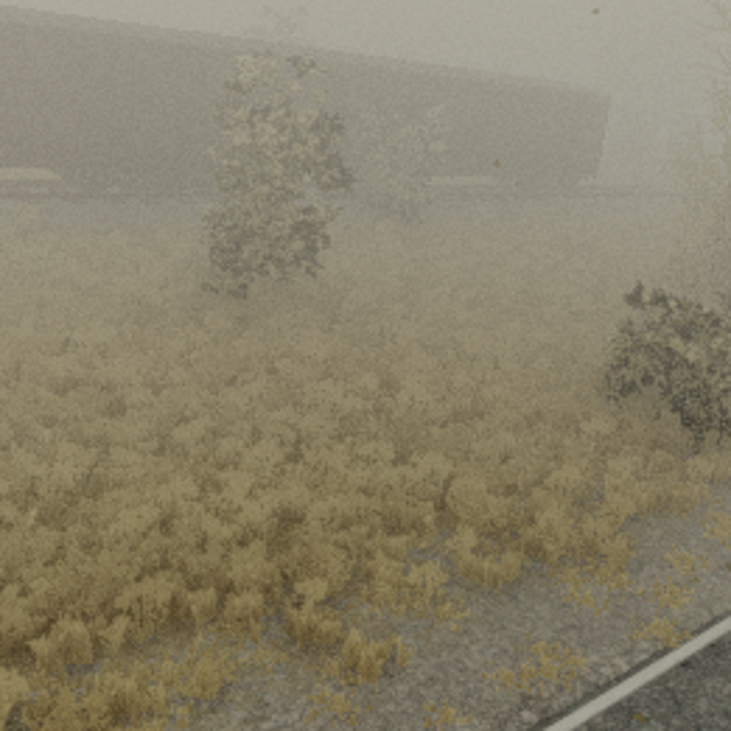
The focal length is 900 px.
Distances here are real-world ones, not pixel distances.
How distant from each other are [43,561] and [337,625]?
11.7ft

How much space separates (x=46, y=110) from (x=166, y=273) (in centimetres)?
598

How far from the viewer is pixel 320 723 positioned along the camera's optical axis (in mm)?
9945

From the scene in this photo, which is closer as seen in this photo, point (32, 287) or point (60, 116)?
point (32, 287)

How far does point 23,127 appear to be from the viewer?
942 inches

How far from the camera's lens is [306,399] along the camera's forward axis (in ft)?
54.2

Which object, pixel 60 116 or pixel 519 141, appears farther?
pixel 519 141

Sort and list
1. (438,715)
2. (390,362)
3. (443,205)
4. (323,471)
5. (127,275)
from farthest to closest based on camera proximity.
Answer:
(443,205), (127,275), (390,362), (323,471), (438,715)

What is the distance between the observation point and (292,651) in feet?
35.7

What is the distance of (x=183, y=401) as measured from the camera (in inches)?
633

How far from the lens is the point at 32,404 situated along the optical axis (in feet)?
49.0

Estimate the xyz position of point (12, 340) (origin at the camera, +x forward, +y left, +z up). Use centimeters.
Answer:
(1689, 580, 66)

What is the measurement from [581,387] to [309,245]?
658 cm

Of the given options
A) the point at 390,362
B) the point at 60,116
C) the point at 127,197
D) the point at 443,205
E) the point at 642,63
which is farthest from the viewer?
the point at 642,63

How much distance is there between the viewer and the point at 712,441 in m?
16.7

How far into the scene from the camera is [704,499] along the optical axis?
14.8 metres

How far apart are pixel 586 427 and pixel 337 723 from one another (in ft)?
26.0

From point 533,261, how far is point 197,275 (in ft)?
34.7

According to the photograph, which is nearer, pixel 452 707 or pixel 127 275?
pixel 452 707

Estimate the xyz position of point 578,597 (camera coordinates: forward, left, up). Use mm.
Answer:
(12009, -2800, -2849)

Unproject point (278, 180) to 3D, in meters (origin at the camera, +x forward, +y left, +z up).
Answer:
(18.80, 1.72, 3.92)

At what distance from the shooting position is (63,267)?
2123 cm

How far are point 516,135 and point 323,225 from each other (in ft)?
57.1
